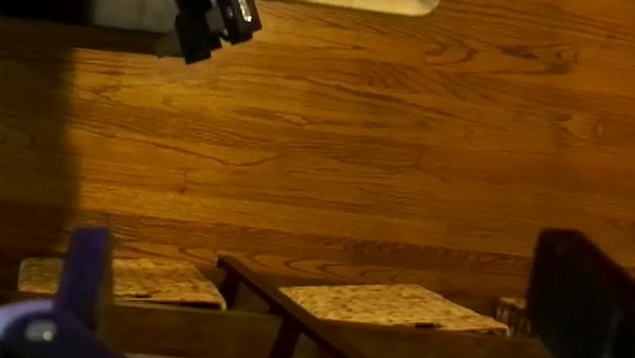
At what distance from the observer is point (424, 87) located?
1659 mm

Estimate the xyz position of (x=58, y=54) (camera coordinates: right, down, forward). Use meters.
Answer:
(-0.479, -0.233, 1.390)

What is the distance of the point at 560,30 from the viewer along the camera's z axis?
5.758 feet

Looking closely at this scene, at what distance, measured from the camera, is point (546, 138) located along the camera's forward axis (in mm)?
1772

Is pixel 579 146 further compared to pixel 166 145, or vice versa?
pixel 579 146

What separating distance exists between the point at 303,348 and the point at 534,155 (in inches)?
34.53

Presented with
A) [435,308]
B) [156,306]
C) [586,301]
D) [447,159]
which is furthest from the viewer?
[447,159]

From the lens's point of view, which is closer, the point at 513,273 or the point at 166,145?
the point at 166,145

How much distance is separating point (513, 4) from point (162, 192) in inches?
32.51

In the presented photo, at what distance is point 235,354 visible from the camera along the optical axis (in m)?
1.083

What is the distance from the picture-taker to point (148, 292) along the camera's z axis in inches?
44.86

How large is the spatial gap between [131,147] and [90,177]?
9.8 cm

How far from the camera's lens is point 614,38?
5.919 feet

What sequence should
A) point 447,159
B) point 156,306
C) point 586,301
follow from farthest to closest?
1. point 447,159
2. point 156,306
3. point 586,301

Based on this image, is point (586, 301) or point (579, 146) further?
point (579, 146)

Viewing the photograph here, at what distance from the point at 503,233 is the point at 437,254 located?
0.156m

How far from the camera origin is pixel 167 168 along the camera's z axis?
1486 mm

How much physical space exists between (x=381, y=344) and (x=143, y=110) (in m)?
0.640

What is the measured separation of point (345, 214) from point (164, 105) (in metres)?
0.437

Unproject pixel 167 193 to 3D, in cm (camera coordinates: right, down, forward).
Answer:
(-29.2, 2.8, 149.1)

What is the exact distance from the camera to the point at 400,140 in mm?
1653

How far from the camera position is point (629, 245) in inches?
73.77

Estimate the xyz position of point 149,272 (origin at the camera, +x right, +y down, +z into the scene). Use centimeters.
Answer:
(-28.2, 15.8, 127.8)
